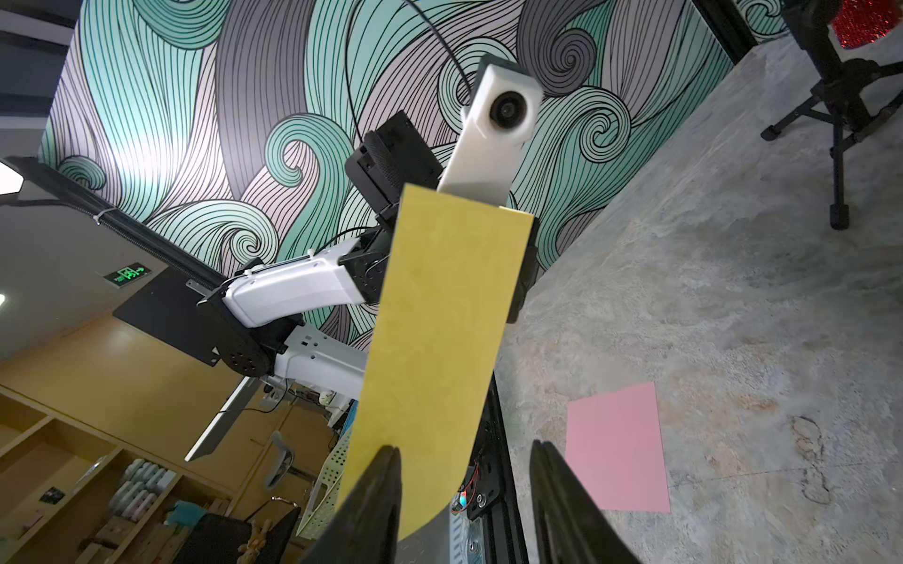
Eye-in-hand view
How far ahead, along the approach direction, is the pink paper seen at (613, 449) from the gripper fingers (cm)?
17.1

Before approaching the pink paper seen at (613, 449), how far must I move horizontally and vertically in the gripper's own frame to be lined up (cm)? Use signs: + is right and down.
(16.6, 22.4)

